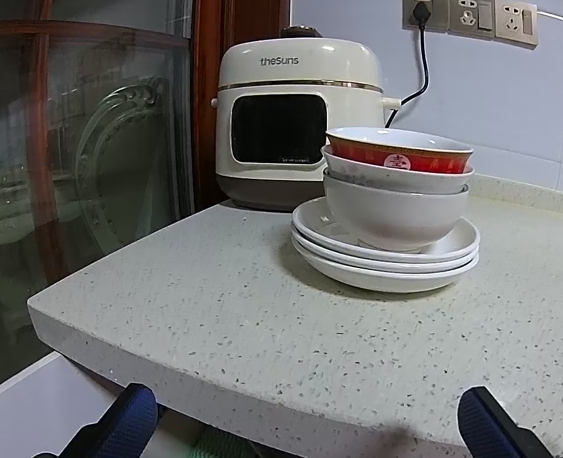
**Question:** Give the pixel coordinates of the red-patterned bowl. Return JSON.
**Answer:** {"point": [398, 151]}

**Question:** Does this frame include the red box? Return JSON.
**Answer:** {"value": false}

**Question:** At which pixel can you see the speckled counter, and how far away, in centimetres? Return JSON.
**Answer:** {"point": [371, 336], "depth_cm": 20.1}

